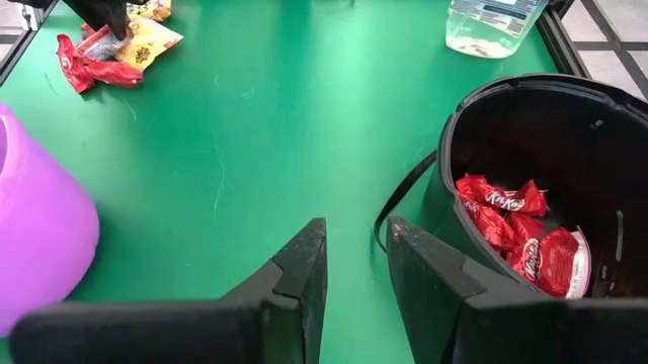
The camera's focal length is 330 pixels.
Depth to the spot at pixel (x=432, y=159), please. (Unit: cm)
36.1 cm
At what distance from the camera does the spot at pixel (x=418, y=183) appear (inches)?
13.7 in
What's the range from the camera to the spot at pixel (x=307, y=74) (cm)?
42.1 cm
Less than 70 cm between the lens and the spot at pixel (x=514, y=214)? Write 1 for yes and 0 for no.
1
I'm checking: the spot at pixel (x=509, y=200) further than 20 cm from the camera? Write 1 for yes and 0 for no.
1
